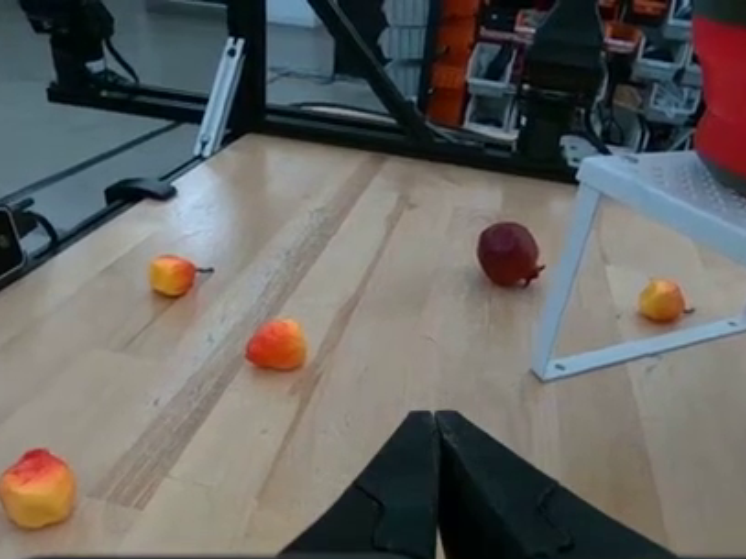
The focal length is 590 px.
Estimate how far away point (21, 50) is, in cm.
448.5
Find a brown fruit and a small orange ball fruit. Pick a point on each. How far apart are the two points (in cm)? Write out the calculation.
Brown fruit: pixel (506, 246), depth: about 44.9 cm
Small orange ball fruit: pixel (279, 349), depth: about 34.6 cm
Difference across the image: about 17.3 cm
Depth difference = 44.9 - 34.6 = 10.3 cm
Straight-line distance = sqrt(difference across the image^2 + depth difference^2) = sqrt(17.3^2 + 10.3^2) = 20.1 cm
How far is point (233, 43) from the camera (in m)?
0.689
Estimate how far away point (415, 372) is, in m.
0.364
